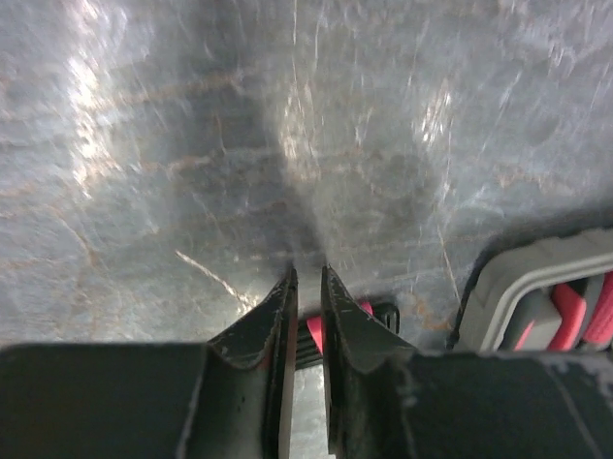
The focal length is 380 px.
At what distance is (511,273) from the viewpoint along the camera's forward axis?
0.157 m

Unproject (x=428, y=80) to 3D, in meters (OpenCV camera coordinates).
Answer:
(0.039, -0.048, 0.121)

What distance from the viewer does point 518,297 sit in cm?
15.7

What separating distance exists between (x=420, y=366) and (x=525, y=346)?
0.191m

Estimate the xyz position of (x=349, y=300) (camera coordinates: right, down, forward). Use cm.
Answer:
(1.2, 2.0, 10.9)

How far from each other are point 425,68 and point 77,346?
0.119m

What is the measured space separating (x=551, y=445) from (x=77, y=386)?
0.125ft

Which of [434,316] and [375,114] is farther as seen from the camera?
[434,316]

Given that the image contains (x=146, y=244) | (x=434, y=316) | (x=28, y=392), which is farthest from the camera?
(x=434, y=316)

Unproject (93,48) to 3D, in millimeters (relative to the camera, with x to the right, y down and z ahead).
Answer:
(-53, -45, 94)

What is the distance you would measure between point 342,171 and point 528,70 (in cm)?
7.3

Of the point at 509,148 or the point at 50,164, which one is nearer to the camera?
the point at 50,164

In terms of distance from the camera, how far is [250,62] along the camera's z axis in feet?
0.343

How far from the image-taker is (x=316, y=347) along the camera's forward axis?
0.574 feet

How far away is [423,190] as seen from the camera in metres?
0.145

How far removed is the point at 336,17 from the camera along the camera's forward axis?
0.104 metres

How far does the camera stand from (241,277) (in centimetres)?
14.5

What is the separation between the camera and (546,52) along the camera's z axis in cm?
12.6

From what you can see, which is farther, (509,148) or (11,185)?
(509,148)

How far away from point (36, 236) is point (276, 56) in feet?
0.296

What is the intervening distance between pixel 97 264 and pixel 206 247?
0.116ft

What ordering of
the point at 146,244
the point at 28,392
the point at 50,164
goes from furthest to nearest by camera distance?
the point at 146,244, the point at 50,164, the point at 28,392

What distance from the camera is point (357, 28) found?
0.350 ft
